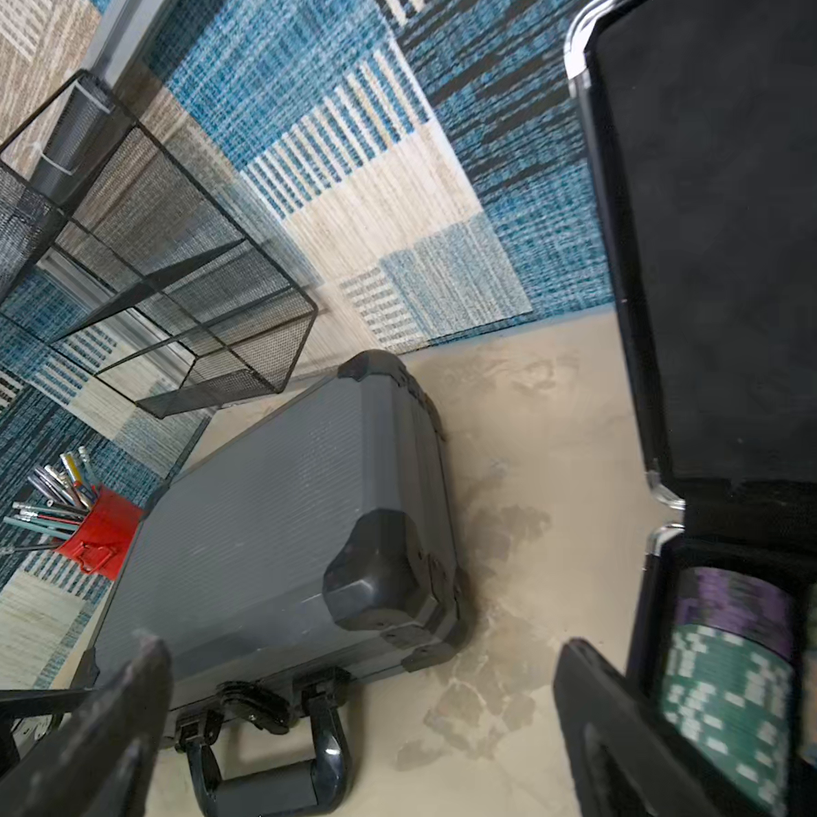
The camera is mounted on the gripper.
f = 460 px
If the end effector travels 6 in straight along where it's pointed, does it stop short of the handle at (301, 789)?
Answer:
no
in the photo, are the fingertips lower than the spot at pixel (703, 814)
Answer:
no
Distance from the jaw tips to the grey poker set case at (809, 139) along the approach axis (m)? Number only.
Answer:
0.119
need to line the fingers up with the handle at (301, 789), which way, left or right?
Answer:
left
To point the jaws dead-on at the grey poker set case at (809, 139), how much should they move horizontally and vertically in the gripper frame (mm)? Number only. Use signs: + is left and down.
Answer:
-151, -93
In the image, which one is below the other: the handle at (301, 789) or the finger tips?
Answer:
the handle at (301, 789)
